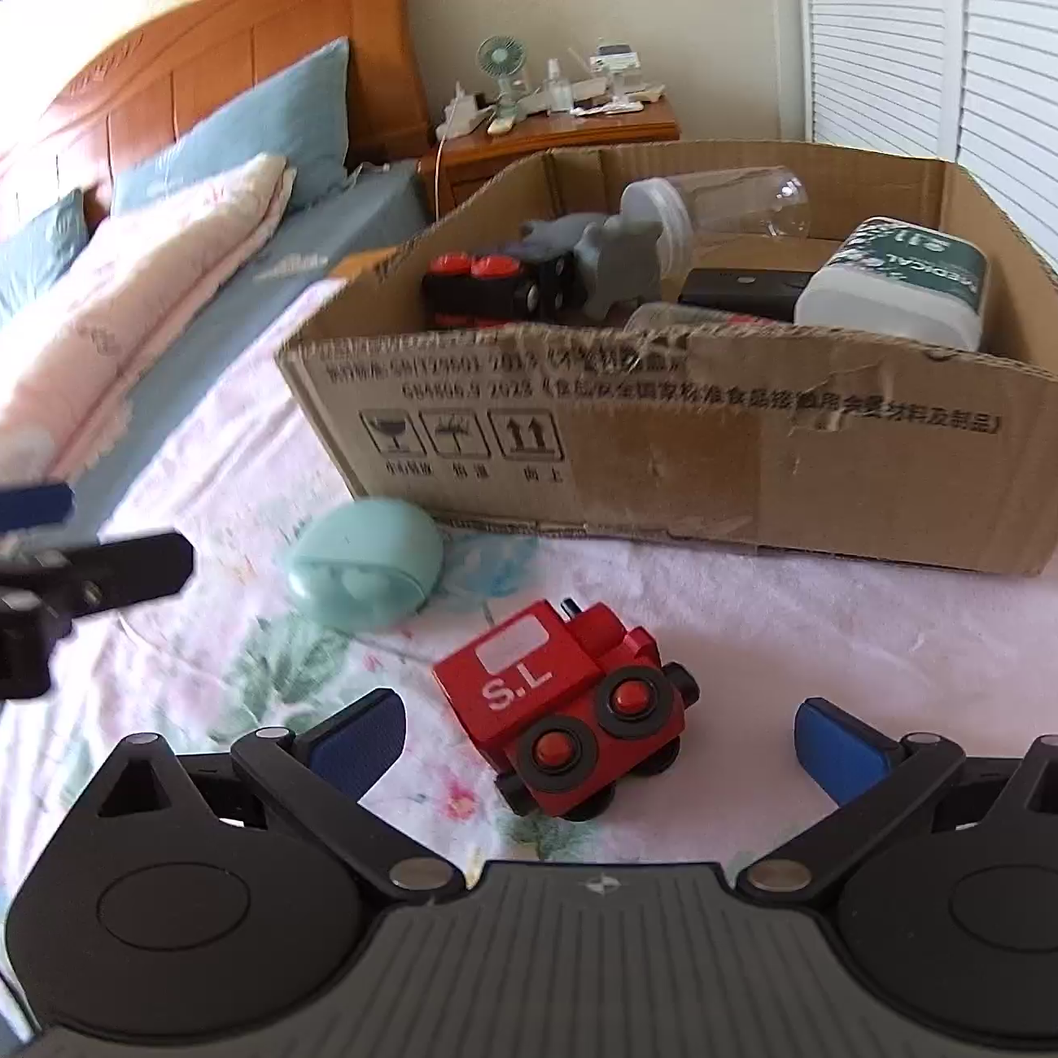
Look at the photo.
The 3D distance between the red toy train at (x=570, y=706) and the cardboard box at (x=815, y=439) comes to 88 mm.
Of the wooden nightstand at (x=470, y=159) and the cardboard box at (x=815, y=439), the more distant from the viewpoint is the wooden nightstand.
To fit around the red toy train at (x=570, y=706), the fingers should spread 48 mm.
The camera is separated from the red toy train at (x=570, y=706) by 136 mm.
